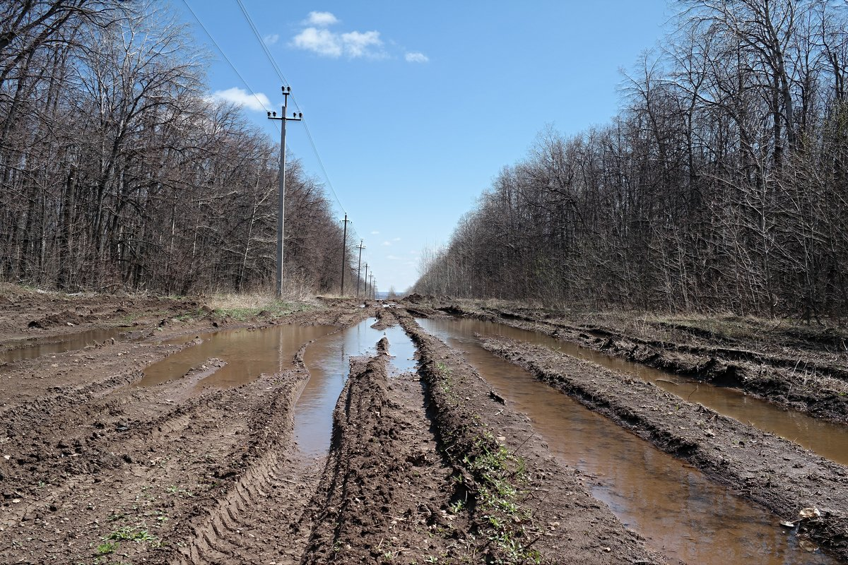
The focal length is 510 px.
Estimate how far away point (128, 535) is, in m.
3.520
